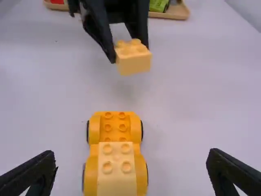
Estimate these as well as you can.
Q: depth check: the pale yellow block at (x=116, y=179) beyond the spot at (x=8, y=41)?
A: no
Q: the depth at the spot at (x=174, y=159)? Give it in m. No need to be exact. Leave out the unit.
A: 0.19
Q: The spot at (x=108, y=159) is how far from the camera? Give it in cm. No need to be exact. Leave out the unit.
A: 14
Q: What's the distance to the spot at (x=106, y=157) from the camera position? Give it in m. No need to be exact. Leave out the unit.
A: 0.14
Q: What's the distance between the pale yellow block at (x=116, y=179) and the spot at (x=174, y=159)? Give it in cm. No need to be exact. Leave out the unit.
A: 8
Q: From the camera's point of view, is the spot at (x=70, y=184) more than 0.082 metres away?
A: yes
